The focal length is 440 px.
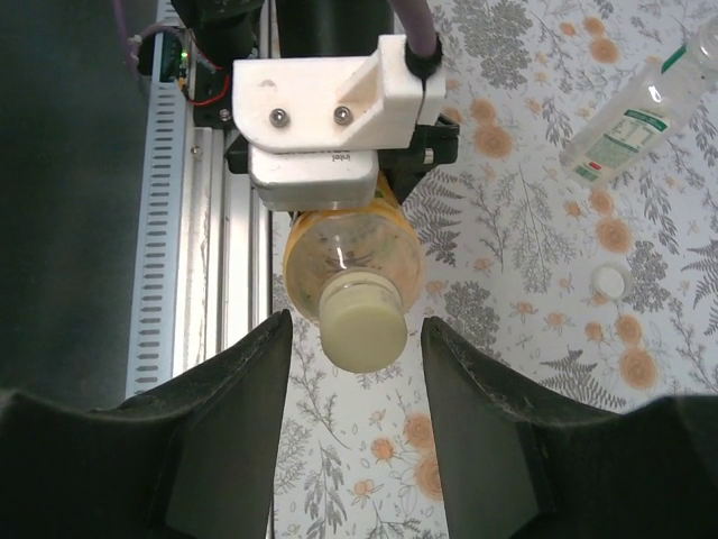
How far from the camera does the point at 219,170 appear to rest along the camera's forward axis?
0.472m

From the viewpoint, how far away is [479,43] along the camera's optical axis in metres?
0.556

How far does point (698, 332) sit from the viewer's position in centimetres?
47.1

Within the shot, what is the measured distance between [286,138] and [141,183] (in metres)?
0.385

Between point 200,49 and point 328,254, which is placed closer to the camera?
point 328,254

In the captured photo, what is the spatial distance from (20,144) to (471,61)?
519 millimetres

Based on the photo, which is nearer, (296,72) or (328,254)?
(296,72)

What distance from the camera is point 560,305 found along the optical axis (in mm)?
464

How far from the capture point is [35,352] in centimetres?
40.2

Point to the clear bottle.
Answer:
[634, 107]

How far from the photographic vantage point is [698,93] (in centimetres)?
36.9

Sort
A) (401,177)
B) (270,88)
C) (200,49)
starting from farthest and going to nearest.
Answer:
1. (200,49)
2. (401,177)
3. (270,88)

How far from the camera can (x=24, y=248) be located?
428 millimetres

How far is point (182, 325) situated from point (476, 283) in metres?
0.297

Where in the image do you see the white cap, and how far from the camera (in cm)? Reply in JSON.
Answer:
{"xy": [610, 281], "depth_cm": 47.6}

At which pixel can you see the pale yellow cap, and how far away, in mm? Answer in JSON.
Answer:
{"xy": [362, 326], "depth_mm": 146}

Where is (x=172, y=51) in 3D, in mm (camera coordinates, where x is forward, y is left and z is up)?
(509, 220, 252)

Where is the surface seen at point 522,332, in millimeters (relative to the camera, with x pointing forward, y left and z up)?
(451, -165, -67)

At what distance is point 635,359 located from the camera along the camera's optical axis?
0.455 metres

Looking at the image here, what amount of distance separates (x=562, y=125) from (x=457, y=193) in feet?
0.558
